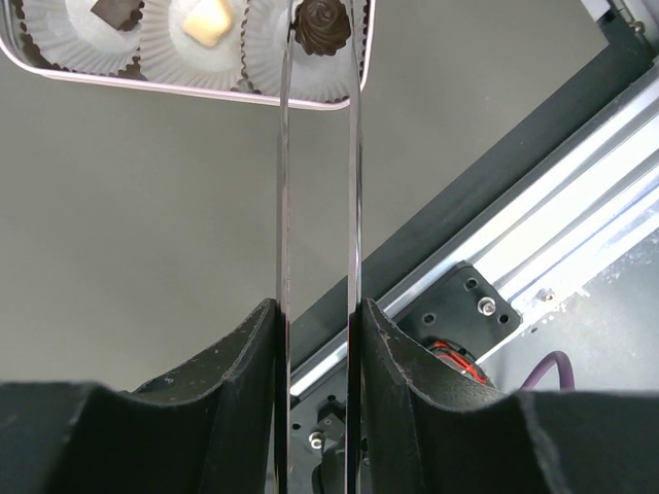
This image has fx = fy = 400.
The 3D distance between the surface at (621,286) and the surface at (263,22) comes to 31.0 centimeters.
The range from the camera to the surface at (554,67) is 25.5 centimeters.
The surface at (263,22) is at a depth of 22.2 centimeters.
